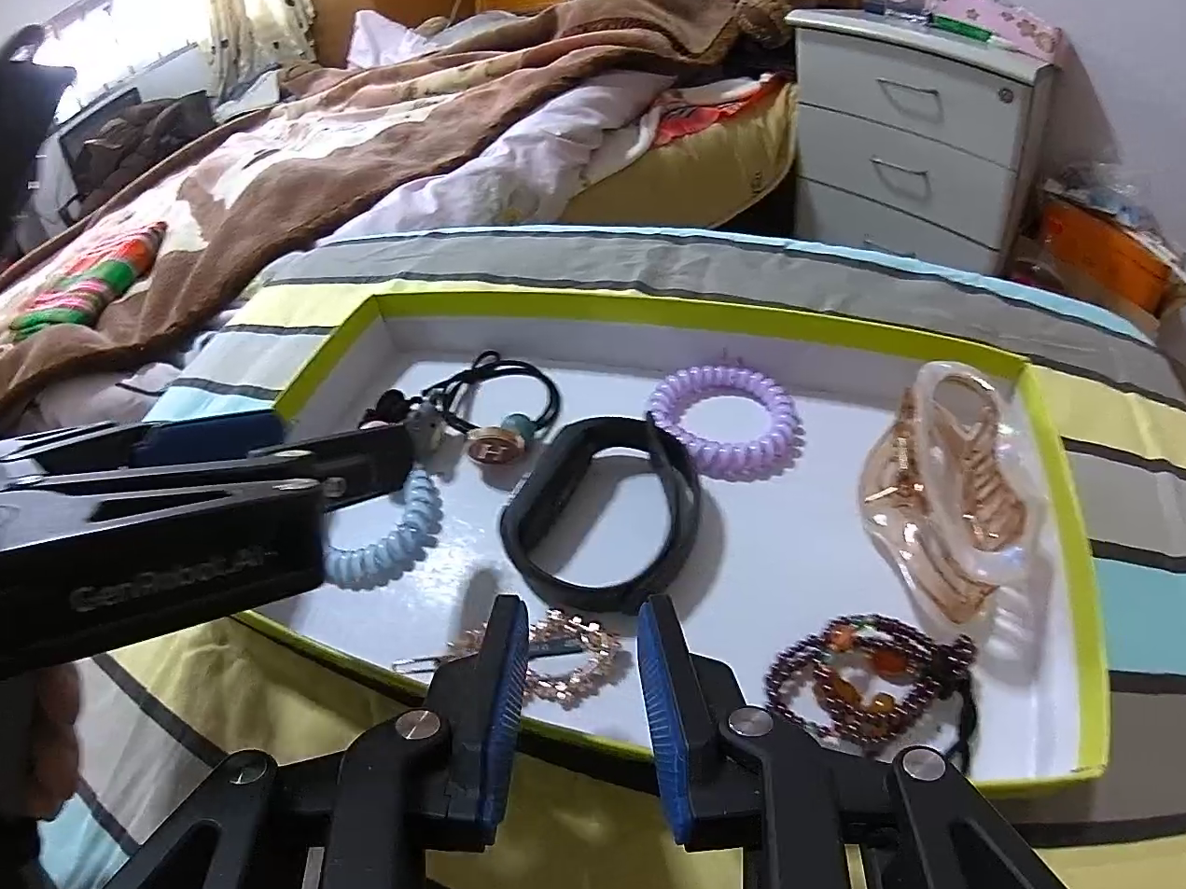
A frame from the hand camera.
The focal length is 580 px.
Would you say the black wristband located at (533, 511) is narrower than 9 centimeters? Yes.
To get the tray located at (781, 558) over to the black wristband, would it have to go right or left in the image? left
